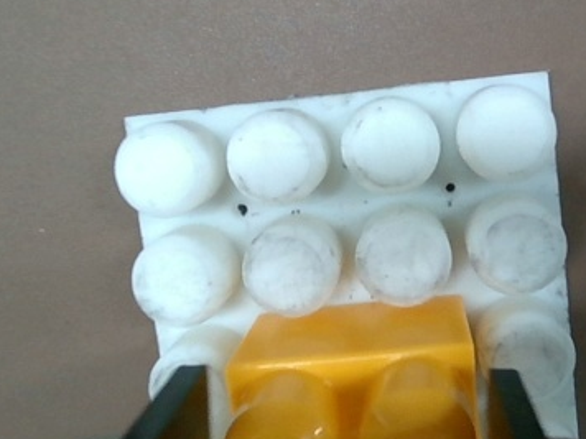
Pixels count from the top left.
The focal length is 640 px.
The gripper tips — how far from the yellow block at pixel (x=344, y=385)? Approximately 1.3 cm.
